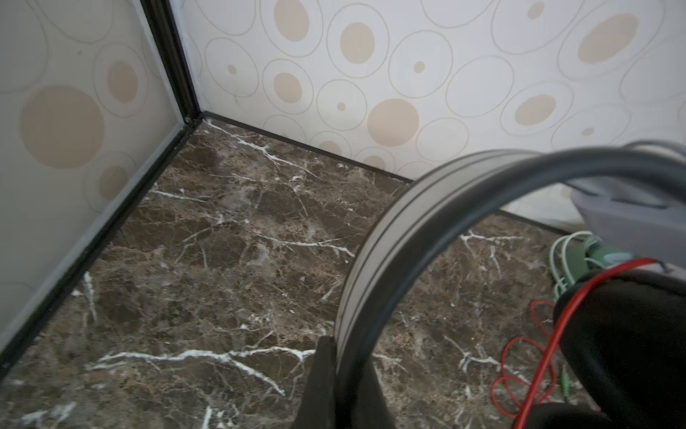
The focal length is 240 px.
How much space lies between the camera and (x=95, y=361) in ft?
0.96

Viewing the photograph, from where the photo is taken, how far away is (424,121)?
1.586ft

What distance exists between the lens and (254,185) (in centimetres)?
46.4

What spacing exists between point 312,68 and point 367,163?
9.07 inches

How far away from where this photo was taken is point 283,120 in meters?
0.54

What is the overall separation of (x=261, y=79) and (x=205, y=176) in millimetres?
209

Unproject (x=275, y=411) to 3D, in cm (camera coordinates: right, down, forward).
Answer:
(-8.3, 23.6, 30.7)

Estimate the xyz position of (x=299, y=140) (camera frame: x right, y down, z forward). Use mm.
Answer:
(-96, -163, 571)

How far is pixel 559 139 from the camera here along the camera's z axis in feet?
1.51

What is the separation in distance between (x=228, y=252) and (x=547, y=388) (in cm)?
57.1

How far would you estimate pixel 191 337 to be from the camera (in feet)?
1.07

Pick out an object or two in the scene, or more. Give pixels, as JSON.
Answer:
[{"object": "grey headband", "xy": [371, 260]}]

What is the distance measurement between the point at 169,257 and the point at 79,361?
0.14 m

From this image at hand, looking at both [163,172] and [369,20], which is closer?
[369,20]

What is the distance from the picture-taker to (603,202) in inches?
3.28

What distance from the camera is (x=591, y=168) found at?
0.06 metres

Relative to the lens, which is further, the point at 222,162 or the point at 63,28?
the point at 222,162

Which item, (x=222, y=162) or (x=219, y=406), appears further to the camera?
(x=222, y=162)
